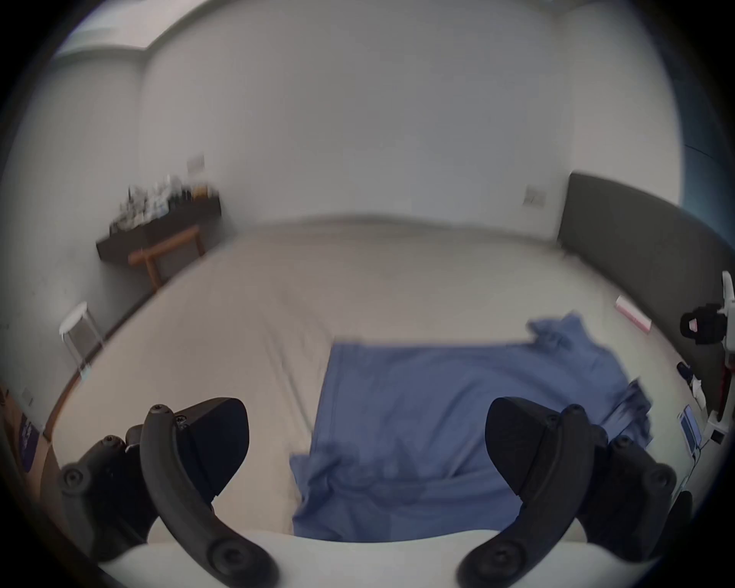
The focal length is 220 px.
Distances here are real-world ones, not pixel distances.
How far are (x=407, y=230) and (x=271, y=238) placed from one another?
64.6 centimetres

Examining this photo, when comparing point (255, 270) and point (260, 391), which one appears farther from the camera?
point (255, 270)

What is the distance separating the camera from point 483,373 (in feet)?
1.106

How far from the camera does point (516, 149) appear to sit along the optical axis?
2.838 feet

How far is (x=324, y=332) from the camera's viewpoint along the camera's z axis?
428 millimetres

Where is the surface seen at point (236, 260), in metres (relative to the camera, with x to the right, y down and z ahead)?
(-0.508, -0.133, 0.735)

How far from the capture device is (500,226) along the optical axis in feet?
3.709

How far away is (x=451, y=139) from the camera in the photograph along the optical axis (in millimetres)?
897

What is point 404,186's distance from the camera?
1.068 m

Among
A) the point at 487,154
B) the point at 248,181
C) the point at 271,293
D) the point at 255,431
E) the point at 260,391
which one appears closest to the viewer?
the point at 255,431

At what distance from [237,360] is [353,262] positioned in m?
0.465

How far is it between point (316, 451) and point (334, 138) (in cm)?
125.1

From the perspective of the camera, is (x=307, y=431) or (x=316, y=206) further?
(x=316, y=206)

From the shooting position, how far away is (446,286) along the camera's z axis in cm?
58.3

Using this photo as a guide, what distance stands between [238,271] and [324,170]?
73.8 cm

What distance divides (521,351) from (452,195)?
38.62 inches

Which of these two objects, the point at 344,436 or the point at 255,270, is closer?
the point at 344,436

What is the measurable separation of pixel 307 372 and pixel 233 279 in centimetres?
45.5

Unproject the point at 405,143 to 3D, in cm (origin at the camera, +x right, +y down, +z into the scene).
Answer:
(19.4, -78.2, 93.9)

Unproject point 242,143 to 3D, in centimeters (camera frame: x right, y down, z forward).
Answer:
(-73.7, -88.9, 93.5)

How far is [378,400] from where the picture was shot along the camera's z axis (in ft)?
0.993

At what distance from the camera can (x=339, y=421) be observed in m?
0.273

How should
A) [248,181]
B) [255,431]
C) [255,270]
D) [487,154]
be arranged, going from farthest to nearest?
[248,181]
[487,154]
[255,270]
[255,431]
